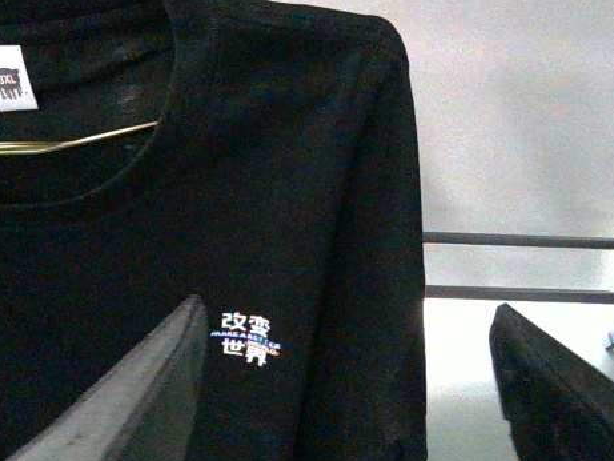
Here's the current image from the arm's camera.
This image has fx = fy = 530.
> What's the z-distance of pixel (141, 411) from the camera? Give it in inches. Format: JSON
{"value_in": 2.9}
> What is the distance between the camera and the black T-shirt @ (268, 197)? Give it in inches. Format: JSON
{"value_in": 10.6}
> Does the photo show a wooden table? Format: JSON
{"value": false}
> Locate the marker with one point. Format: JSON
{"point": null}
